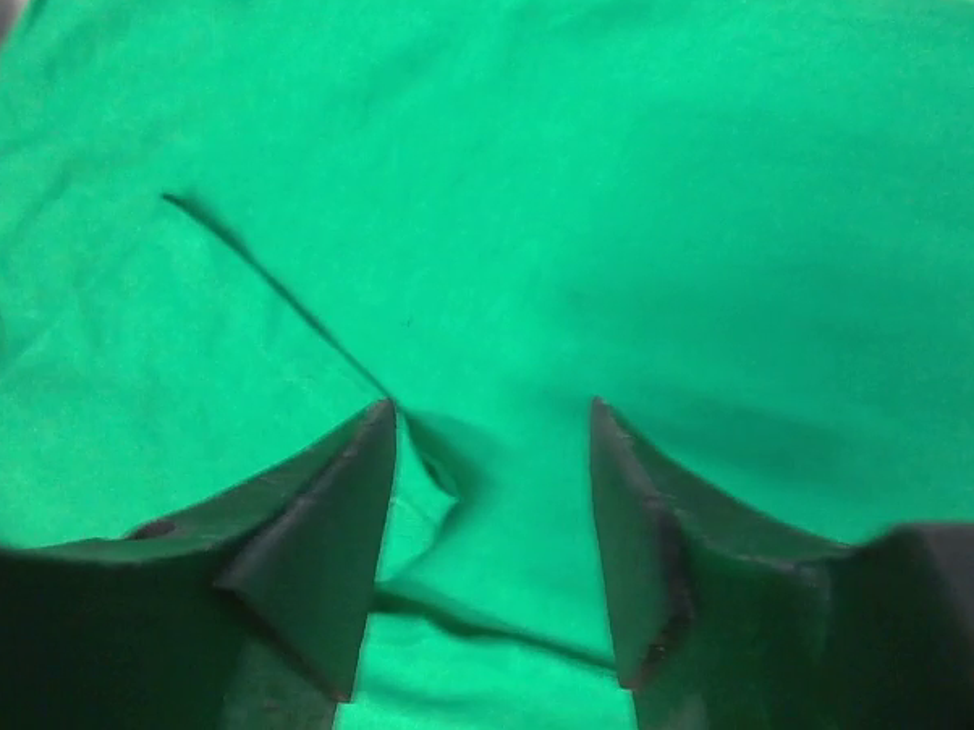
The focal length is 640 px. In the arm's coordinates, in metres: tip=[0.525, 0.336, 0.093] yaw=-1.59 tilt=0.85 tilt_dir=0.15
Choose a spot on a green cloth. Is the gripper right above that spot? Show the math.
Green cloth: at (487, 188)
Going straight down, the gripper lands at: (538, 383)
Offset right in the picture ≈ -0.017 m
Offset up in the picture ≈ 0.066 m
Picture right, in the arm's axes = (cos(yaw), sin(yaw)) = (cos(-1.59), sin(-1.59)) = (-0.019, -1.000)
Picture up, in the arm's axes = (-sin(yaw), cos(yaw)) = (1.000, -0.019)
Move = offset right × picture right + offset up × picture up = -0.017 × (-0.019, -1.000) + 0.066 × (1.000, -0.019) = (0.066, 0.016) m
New position = tip + move = (0.525, 0.336) + (0.066, 0.016) = (0.591, 0.352) m
Length of the move = √(0.066² + 0.016²) = 0.068 m
Lined up (within 0.02 m)? 0.068 ≥ 0.02, so no
